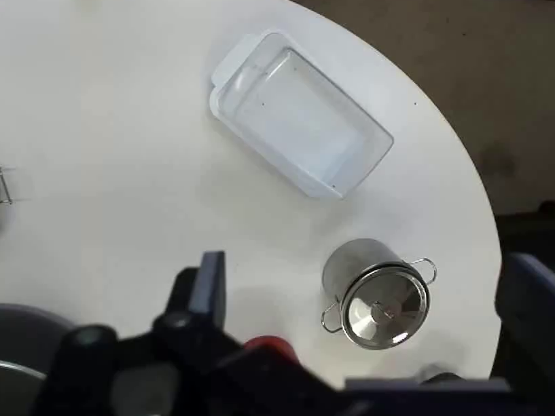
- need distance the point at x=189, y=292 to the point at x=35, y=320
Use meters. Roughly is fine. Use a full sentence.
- The point at x=35, y=320 lies at a distance from the point at x=189, y=292 of about 0.43 meters.
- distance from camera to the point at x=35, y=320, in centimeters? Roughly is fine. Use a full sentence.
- Along the camera's viewing axis, the point at x=35, y=320 is 50 centimeters out.
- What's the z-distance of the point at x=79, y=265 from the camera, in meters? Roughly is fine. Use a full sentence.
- Relative to the camera, the point at x=79, y=265 sits at a depth of 0.51 meters.
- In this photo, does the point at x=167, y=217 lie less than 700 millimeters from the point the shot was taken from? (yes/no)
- yes
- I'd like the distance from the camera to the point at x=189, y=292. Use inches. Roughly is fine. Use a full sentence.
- The camera sees the point at x=189, y=292 at a depth of 5 inches.
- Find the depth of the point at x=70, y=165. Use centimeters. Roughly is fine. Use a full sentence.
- The point at x=70, y=165 lies at roughly 48 centimeters from the camera.
